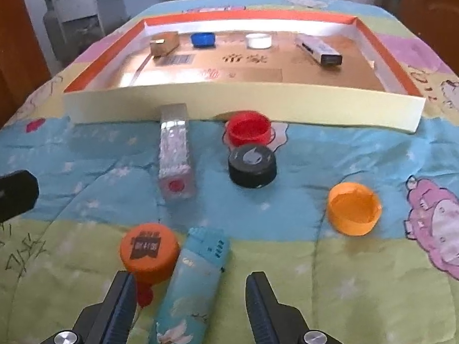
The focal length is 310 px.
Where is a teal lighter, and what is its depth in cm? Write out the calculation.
Position in the image: (183, 314)
Endpoints: (160, 304), (209, 319)
Apparent size = √((209 - 160)² + (319 - 304)²) = 51 px
Real size ≈ 2.2 cm
Distance from the camera = focal length × real size / apparent size = 310 × 2.2 / 51 = 13.4 cm
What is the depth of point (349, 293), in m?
0.128
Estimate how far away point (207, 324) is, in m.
0.125
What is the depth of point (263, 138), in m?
0.200
